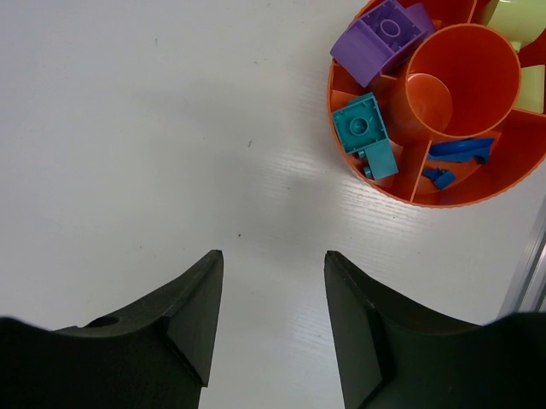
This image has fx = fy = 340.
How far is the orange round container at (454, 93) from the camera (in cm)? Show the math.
Real span ≈ 13.4 cm
Edges: (328, 103), (513, 103)
Span in pixels = 513 − 328 = 185 px
Depth = focal length × real span / span in pixels = 340 × 13.4 / 185 = 24.6 cm
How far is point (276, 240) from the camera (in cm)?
33.0
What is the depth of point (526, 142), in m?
0.23
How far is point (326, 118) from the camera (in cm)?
31.0
